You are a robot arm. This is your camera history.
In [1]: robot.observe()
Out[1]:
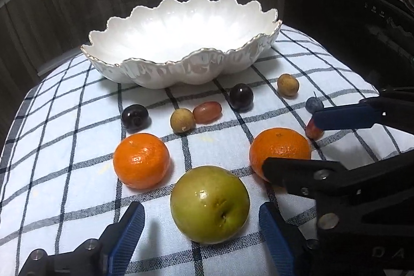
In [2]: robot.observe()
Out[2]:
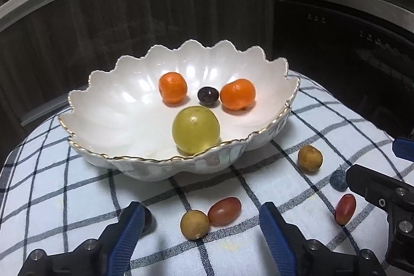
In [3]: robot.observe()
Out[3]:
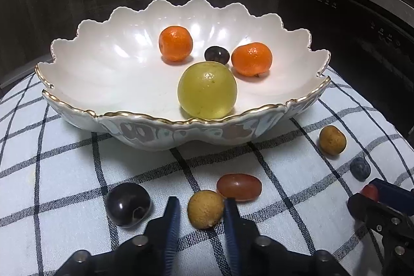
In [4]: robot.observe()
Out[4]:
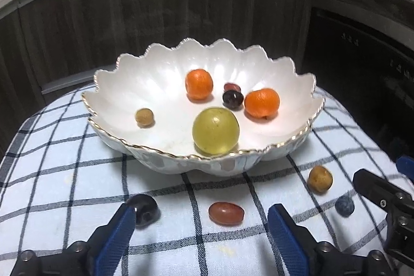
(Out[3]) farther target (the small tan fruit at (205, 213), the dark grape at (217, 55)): the dark grape
